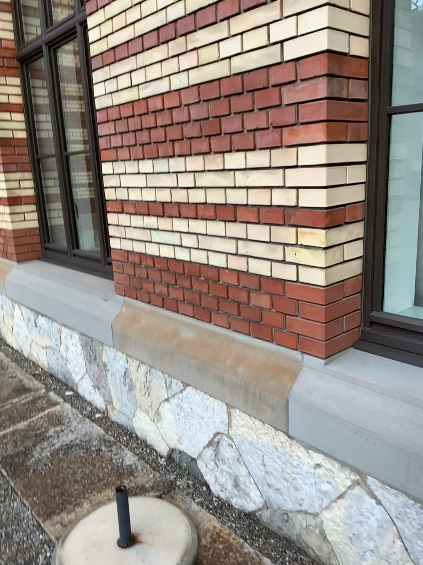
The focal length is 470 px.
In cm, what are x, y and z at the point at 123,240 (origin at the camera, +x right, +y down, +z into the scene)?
(-51, -21, 274)

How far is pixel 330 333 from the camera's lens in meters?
1.79

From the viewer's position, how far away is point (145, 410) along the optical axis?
2.66 meters

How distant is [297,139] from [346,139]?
17 centimetres

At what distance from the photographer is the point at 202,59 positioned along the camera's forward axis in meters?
1.94

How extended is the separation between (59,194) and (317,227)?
3.10 metres

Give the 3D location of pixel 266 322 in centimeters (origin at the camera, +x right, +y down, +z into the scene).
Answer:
(23, 19, 195)

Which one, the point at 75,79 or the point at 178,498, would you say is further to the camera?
the point at 75,79

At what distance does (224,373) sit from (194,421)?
44 centimetres

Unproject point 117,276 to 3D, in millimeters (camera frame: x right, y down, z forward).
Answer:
(-581, -2, 2895)

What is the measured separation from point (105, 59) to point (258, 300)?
1556 mm

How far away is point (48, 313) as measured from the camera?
360 centimetres

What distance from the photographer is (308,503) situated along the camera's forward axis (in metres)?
1.83

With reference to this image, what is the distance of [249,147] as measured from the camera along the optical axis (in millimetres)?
1839

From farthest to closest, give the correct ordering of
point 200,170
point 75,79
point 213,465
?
1. point 75,79
2. point 213,465
3. point 200,170

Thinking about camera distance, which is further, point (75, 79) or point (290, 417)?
point (75, 79)

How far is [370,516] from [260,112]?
149cm

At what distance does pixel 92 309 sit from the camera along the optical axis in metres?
3.09

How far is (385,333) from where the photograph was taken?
1806 millimetres

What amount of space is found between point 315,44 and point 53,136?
10.2 feet

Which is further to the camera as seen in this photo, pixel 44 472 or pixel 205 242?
pixel 44 472

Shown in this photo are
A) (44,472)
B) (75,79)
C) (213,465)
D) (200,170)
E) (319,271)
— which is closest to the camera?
(319,271)

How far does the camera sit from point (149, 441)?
2.71 metres
